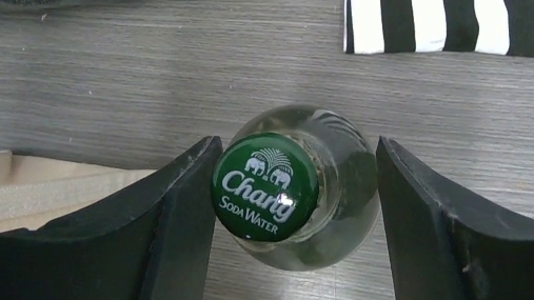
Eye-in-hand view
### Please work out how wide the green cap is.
2.9 cm

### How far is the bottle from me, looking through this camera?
10.9 cm

